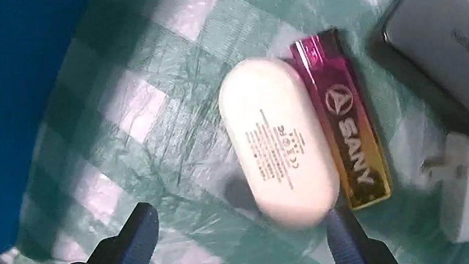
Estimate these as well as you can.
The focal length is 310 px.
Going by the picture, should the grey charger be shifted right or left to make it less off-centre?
left
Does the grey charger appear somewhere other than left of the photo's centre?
yes
